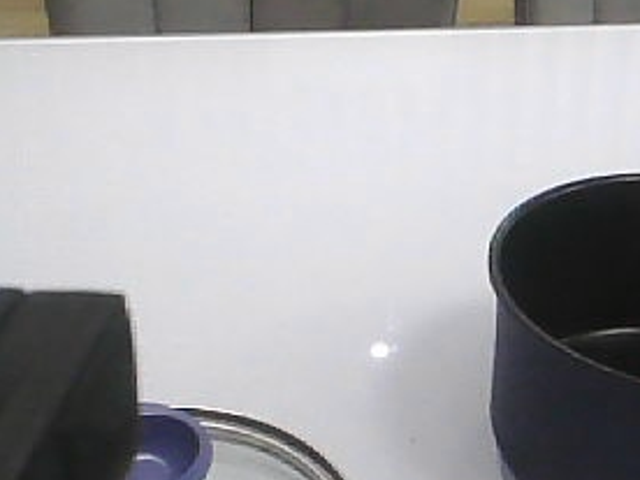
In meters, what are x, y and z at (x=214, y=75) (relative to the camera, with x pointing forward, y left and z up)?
(0.864, 0.079, 0.124)

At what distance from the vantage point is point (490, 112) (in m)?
0.80

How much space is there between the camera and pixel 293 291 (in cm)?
60.8

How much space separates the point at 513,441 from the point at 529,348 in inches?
2.32

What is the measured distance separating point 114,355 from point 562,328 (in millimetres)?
461

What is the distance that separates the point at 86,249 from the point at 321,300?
0.455ft

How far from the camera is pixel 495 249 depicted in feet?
1.51

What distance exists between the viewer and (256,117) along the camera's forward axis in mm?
798

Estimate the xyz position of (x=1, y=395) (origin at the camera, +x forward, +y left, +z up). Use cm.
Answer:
(9.3, 2.4, -1.1)

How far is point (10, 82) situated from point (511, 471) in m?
0.52

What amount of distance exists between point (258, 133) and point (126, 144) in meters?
0.09

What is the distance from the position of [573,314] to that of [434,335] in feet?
0.23

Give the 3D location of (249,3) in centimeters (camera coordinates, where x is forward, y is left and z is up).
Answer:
(139.3, 8.7, 28.8)

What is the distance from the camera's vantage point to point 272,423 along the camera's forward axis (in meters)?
0.52

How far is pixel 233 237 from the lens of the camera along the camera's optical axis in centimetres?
65.6

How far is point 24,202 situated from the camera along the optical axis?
69.4 cm

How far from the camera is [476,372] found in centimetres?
54.1

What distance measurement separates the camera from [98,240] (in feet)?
2.15
